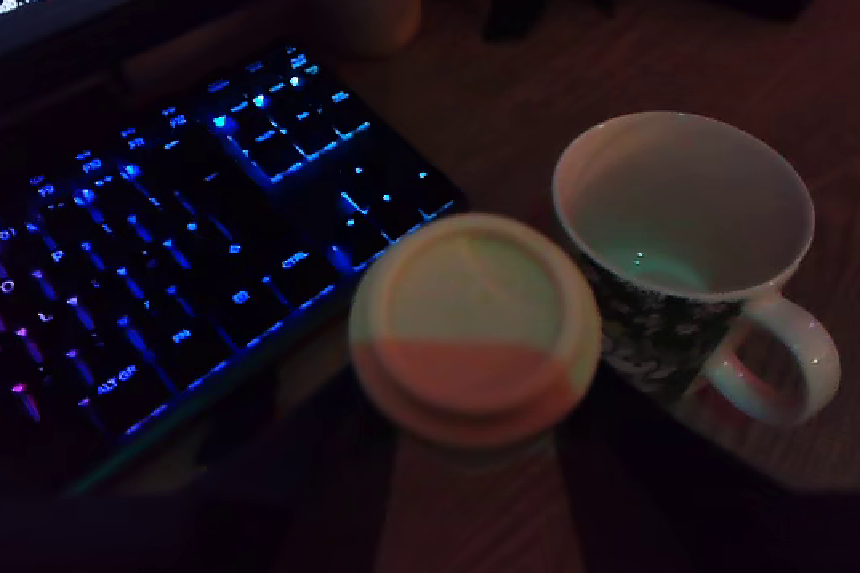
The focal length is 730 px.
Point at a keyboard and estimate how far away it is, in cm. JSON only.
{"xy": [79, 333], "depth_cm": 27.4}
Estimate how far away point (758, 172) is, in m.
0.247
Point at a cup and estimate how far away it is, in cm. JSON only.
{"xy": [687, 220], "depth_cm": 27.1}
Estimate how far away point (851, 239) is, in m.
0.341
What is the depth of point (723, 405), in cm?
28.2
